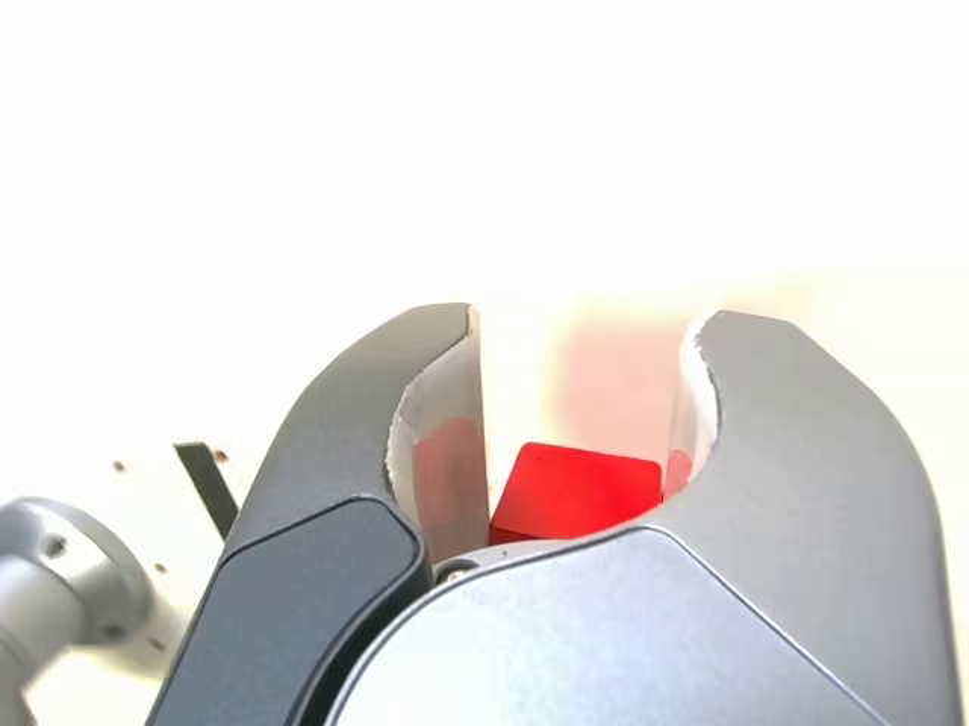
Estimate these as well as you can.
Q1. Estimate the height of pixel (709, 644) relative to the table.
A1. 0.153 m.

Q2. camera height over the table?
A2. 0.193 m.

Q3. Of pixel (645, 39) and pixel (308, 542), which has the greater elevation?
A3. Pixel (308, 542).

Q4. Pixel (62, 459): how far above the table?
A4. 0.000 m.

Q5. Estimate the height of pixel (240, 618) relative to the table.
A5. 0.155 m.

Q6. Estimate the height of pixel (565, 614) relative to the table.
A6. 0.152 m.

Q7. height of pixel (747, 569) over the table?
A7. 0.145 m.

